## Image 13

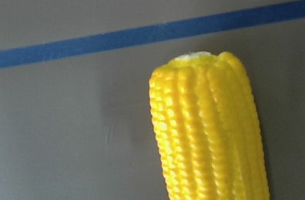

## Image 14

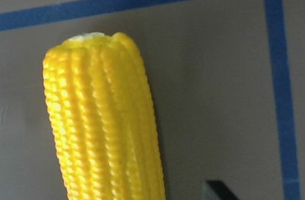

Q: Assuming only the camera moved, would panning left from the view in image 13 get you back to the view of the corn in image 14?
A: No
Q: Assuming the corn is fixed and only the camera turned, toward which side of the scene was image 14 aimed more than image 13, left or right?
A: Right
